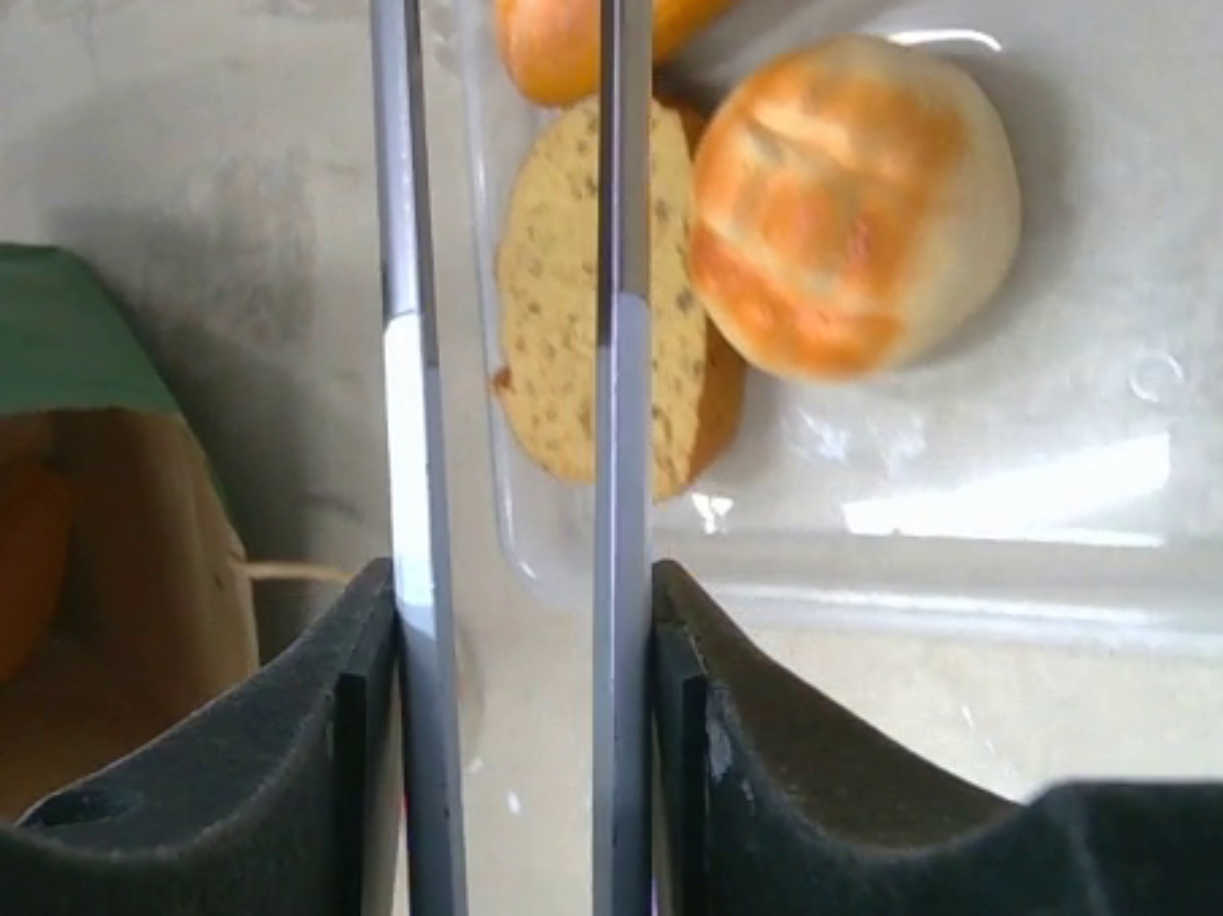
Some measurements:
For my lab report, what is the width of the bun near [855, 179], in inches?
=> 2.9 inches.
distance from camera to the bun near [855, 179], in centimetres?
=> 25.0 centimetres.
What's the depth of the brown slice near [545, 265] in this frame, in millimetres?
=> 342 millimetres.
